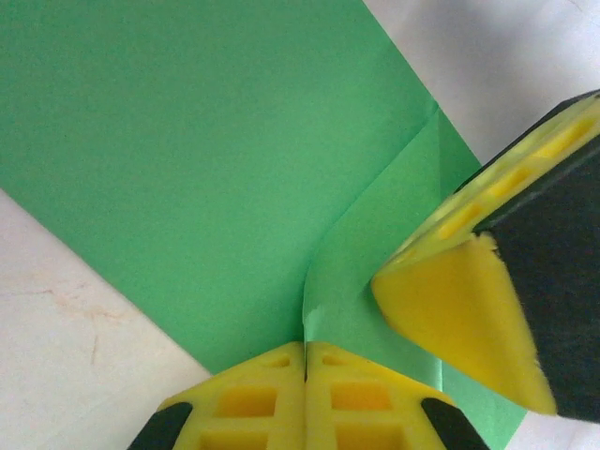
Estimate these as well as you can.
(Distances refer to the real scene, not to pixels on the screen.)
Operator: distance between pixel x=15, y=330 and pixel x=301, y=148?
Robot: around 7.5 cm
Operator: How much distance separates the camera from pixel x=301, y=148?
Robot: around 9.7 cm
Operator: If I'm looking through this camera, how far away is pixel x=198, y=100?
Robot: around 8.8 cm
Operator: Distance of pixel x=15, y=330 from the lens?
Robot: around 7.5 cm
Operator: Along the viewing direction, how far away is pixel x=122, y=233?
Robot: around 8.2 cm
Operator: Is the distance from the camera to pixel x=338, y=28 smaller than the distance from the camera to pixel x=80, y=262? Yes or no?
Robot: no
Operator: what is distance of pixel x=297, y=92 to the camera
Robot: around 9.7 cm
